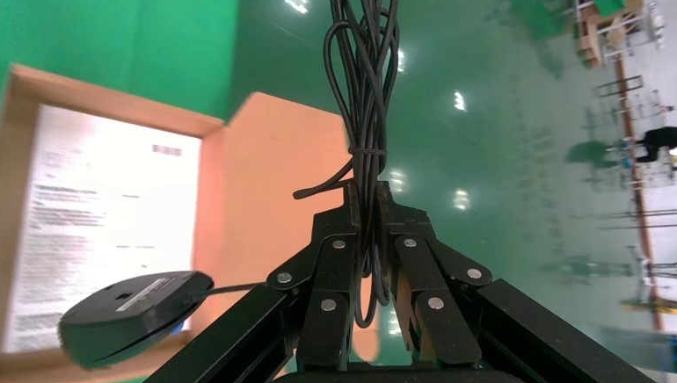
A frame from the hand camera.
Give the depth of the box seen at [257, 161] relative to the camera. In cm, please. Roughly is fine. Approx. 47 cm
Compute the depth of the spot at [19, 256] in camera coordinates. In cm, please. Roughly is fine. Approx. 33 cm
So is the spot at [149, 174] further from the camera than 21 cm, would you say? Yes
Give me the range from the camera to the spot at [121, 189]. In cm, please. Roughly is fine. Approx. 40 cm
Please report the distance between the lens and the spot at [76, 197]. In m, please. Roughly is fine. Approx. 0.37 m
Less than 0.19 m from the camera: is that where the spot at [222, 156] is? No
